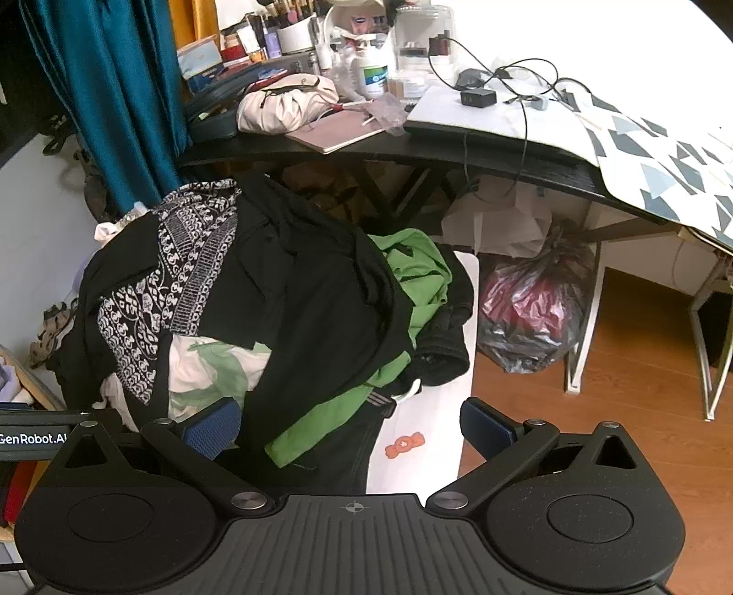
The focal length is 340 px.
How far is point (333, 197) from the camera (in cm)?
107.2
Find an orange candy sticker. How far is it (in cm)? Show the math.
Location: (404, 445)
Edges: (384, 453), (423, 435)
Size in the image = sqrt((423 - 384)^2 + (453 - 435)^2) = 43 px
Real size: about 6.3 cm
Distance = focal length * real size / size in the image = 340 * 6.3 / 43 = 49.8 cm
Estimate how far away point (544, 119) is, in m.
0.52
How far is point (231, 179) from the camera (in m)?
0.57
